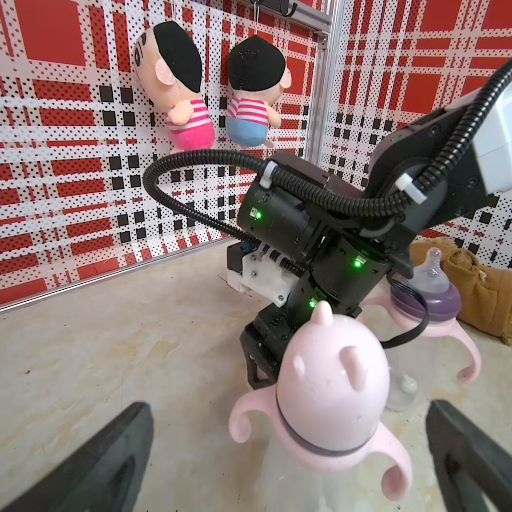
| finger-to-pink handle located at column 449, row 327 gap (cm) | 25.2 |
